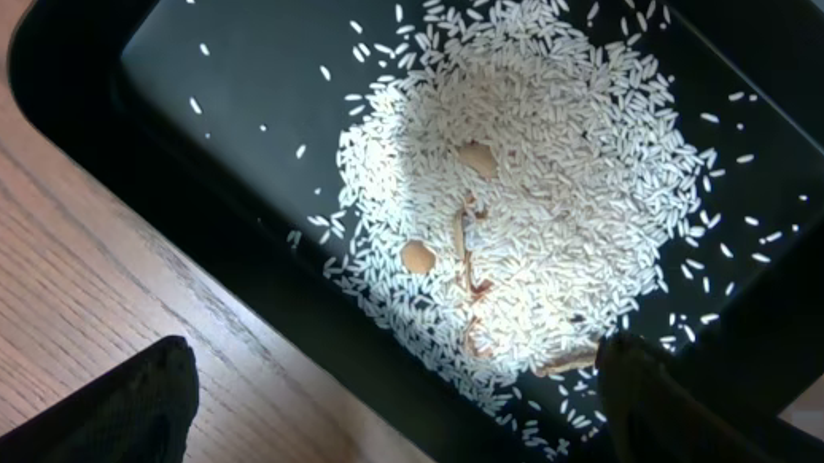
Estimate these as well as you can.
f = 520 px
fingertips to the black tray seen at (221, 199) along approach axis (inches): 4.4
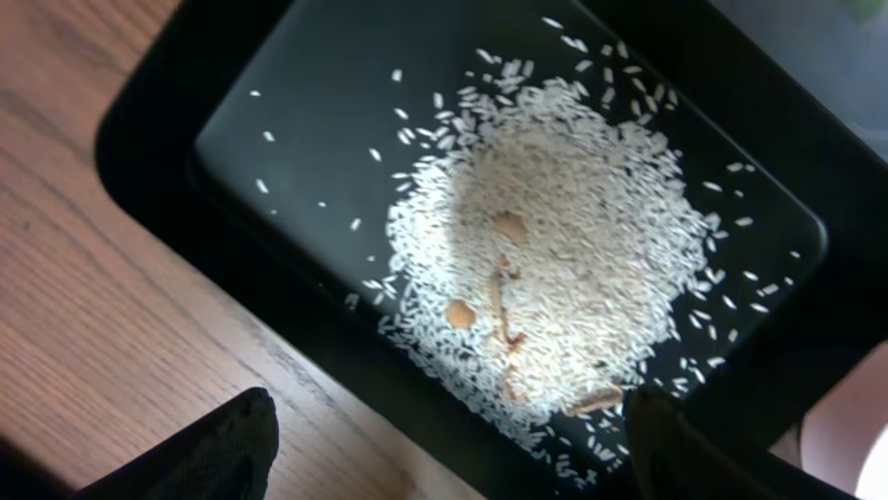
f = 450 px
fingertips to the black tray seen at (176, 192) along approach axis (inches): 4.6
